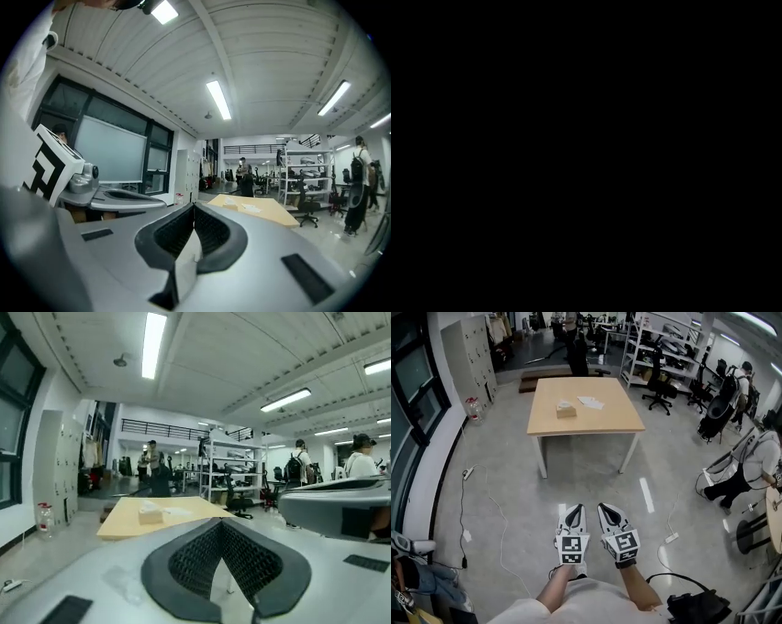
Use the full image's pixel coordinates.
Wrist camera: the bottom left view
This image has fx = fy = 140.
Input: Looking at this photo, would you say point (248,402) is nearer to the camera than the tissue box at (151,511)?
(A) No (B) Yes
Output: (A)
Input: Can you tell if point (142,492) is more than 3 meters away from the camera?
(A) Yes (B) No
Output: (A)
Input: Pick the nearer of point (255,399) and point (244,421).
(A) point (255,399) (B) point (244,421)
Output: (A)
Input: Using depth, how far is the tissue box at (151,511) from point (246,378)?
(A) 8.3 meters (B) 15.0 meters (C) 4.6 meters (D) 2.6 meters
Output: (D)
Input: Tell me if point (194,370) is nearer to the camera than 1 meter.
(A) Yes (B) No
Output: (B)
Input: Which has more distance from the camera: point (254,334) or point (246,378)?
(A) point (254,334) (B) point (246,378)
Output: (B)
